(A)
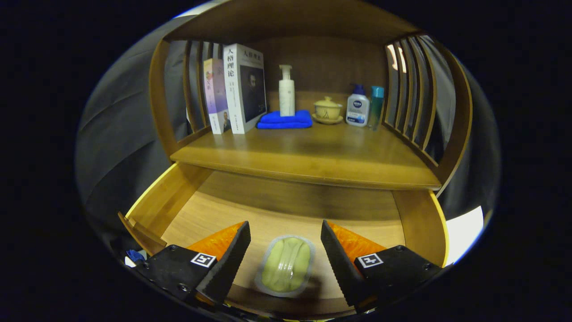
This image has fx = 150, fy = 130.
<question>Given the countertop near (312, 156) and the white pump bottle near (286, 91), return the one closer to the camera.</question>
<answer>The countertop</answer>
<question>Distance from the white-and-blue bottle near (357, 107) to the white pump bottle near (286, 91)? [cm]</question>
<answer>Around 19.8 cm</answer>
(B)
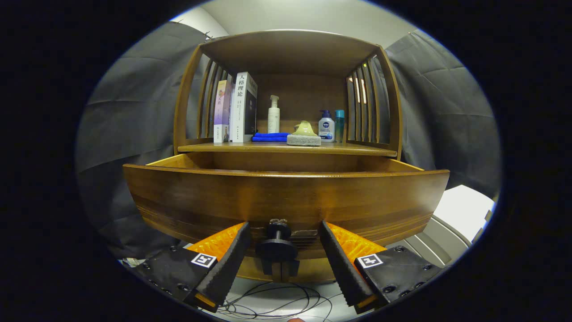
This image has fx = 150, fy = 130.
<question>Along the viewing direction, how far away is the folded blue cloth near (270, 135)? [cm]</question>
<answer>Around 45.9 cm</answer>
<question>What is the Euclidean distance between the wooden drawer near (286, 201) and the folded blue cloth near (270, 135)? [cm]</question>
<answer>Around 36.0 cm</answer>
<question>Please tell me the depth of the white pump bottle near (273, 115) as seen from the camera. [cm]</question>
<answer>Around 49.9 cm</answer>
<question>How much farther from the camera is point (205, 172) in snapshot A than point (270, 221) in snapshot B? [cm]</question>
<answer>20.7 cm</answer>
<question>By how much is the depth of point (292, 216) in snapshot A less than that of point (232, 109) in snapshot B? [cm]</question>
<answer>17.2 cm</answer>
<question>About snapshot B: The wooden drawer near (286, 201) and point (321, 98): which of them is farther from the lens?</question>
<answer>Point (321, 98)</answer>
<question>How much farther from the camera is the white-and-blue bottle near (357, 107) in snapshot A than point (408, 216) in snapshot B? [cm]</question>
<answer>18.3 cm</answer>
